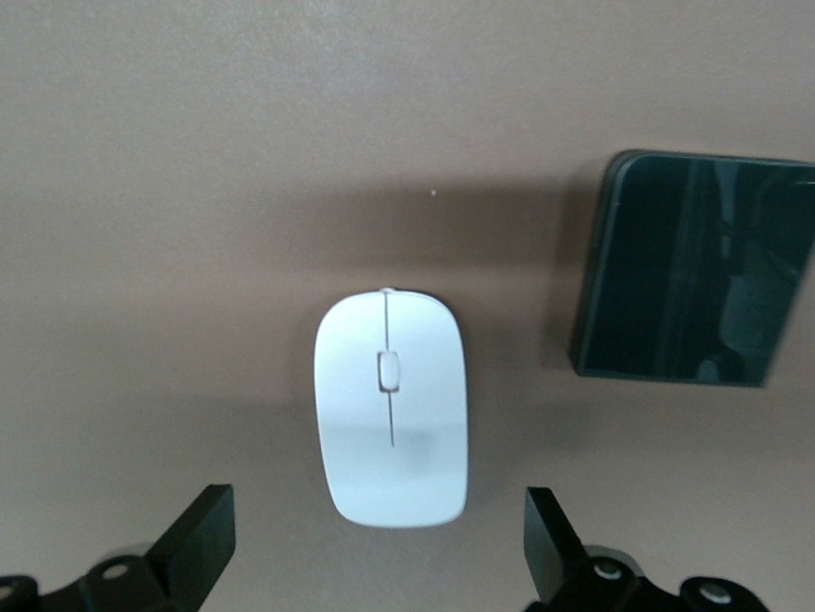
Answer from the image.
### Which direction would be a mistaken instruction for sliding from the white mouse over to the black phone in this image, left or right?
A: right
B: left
B

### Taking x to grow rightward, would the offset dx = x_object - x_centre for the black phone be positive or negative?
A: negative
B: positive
B

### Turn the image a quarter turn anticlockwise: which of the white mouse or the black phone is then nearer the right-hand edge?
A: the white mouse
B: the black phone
A

